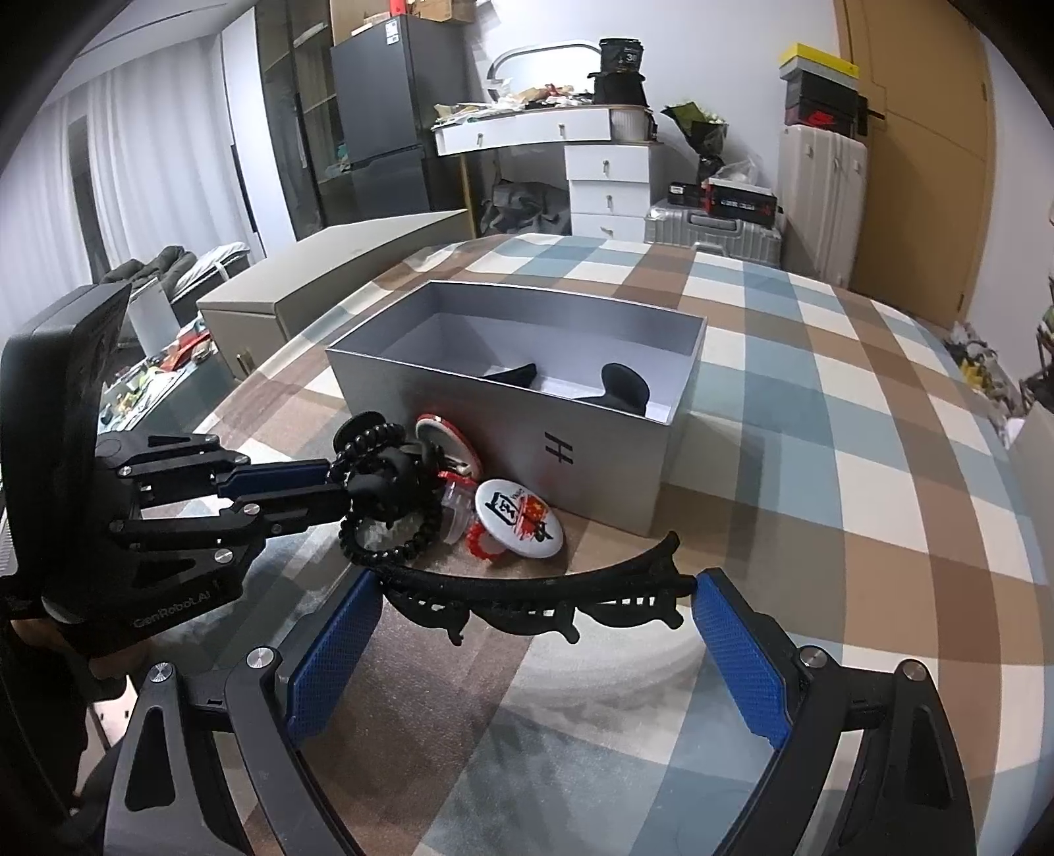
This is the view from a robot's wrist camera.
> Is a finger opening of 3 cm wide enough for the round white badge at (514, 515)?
No.
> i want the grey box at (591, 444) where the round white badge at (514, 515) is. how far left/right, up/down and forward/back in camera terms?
3.0 cm left, 2.9 cm down, 0.8 cm forward.
